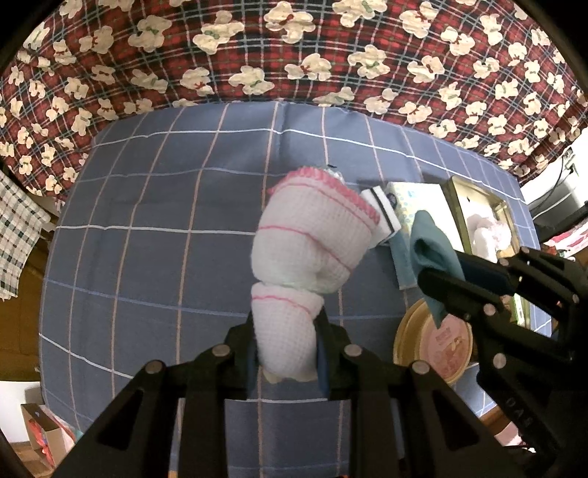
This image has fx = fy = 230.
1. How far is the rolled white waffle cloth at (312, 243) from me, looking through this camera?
93 millimeters
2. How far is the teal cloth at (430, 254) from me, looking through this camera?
103 millimeters
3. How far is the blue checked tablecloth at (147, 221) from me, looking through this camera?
251 millimeters
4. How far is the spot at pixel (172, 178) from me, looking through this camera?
277 millimeters
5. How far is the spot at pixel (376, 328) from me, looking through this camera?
237 millimeters
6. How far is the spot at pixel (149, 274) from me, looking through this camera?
229 millimeters
